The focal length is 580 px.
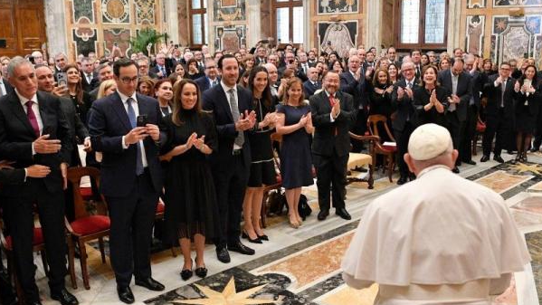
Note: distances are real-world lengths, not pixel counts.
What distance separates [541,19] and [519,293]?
8.05 metres

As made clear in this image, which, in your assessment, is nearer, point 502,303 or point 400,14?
point 502,303

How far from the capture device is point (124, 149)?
405 centimetres

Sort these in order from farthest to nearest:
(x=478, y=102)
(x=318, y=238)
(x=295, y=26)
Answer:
(x=295, y=26) → (x=478, y=102) → (x=318, y=238)

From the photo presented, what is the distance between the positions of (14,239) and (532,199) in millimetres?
5627

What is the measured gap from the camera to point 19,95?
155 inches

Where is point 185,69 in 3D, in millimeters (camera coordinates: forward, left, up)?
(10043, 1485, 1439)

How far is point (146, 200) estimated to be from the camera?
424cm

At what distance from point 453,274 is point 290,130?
3.57 metres

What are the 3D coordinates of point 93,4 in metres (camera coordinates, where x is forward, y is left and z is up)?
(16.59, 5.03, 4.21)

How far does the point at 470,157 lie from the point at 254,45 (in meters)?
8.30

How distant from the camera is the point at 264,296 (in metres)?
4.29

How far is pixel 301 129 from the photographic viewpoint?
221 inches

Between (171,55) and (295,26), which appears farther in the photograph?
(295,26)

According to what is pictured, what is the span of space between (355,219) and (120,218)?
9.18 ft

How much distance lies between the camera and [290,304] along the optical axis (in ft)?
13.6

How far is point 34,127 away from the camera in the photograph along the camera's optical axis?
3999mm

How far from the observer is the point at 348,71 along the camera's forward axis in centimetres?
880

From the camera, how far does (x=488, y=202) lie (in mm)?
2072

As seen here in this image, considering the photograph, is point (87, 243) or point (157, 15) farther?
point (157, 15)

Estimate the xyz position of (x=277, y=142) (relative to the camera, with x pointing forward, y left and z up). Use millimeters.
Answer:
(7005, -78, 120)

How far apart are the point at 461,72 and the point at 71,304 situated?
6070mm

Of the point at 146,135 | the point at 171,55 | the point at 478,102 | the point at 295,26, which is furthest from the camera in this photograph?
the point at 295,26
